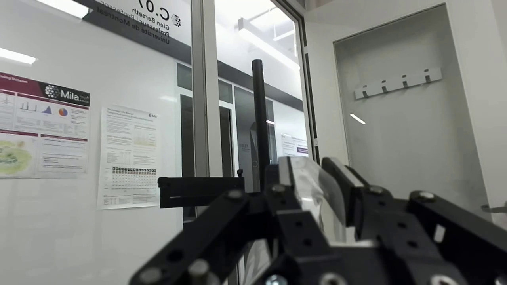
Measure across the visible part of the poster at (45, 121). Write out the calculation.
Physical size: about 65.7 cm
Edges: (45, 82), (45, 177)
Size in the image = 177 - 82 = 95 px
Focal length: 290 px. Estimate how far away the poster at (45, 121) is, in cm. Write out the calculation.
Distance from the camera = focal length * physical size / size in the image = 290 * 65.7 / 95 = 200.6 cm
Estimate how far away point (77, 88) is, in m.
2.193
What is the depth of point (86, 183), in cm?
216.2
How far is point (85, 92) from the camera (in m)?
2.240
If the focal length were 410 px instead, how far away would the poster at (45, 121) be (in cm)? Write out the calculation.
Distance from the camera = focal length * physical size / size in the image = 410 * 65.7 / 95 = 283.5 cm
